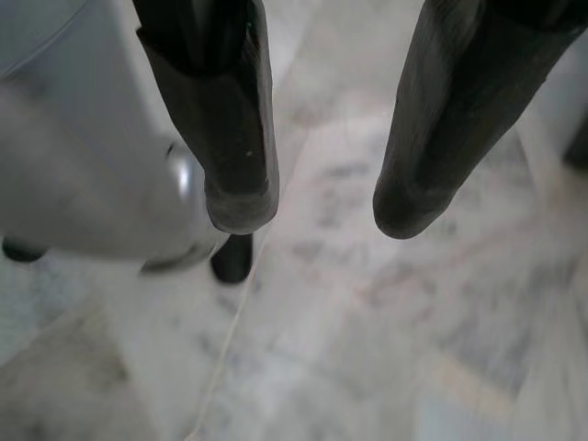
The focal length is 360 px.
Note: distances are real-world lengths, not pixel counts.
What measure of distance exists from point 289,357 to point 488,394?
1.109 ft

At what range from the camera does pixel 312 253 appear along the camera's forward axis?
1.990 feet

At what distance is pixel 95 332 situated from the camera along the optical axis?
0.557 meters

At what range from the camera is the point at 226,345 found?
0.573 m

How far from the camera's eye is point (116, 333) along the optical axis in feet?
1.835

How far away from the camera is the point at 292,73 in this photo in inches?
25.57

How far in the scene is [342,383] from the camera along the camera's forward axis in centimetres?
58.0

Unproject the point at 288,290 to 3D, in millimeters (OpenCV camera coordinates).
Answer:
(-11, 106, 594)

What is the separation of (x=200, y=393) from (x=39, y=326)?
26.8cm

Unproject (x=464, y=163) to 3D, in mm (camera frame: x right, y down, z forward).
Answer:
(32, -12, 67)

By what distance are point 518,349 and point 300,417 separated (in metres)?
0.387

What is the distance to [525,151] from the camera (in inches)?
26.74

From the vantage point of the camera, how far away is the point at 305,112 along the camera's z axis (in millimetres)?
641

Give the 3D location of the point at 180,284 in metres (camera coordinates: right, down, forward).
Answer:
(-0.184, 0.094, 0.579)

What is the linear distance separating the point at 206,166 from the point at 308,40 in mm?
679

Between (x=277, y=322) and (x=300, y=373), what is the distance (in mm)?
88

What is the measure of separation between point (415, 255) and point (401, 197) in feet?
1.862

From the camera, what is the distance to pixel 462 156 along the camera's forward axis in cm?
6.6
